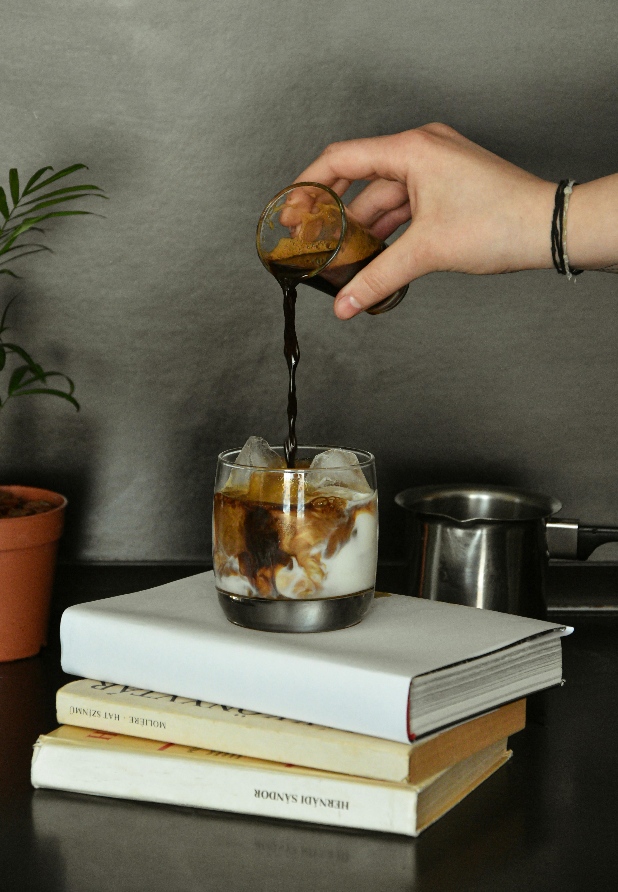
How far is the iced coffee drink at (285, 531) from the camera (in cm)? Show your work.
Edges: (212, 522), (377, 522)
Physical size ≈ 8.4 cm
Size in the image = 377 - 212 = 165 px
Focal length ≈ 1830 px
Depth = focal length × physical size / size in the image = 1830 × 8.4 / 165 = 93.2 cm
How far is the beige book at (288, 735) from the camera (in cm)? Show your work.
Edges: (55, 705), (521, 729)
Physical size ≈ 23.0 cm
Size in the image = √((521 - 55)² + (729 - 705)²) = 467 px
Depth = focal length × physical size / size in the image = 1830 × 23.0 / 467 = 90.1 cm
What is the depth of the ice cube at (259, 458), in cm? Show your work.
Edges: (224, 488), (269, 445)
Physical size ≈ 3.3 cm
Size in the image = √((269 - 224)² + (488 - 445)²) = 62 px
Depth = focal length × physical size / size in the image = 1830 × 3.3 / 62 = 97.4 cm
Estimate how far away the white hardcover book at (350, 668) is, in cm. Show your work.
Edges: (67, 610), (547, 688)
Physical size ≈ 24.4 cm
Size in the image = √((547 - 67)² + (688 - 610)²) = 486 px
Depth = focal length × physical size / size in the image = 1830 × 24.4 / 486 = 91.9 cm
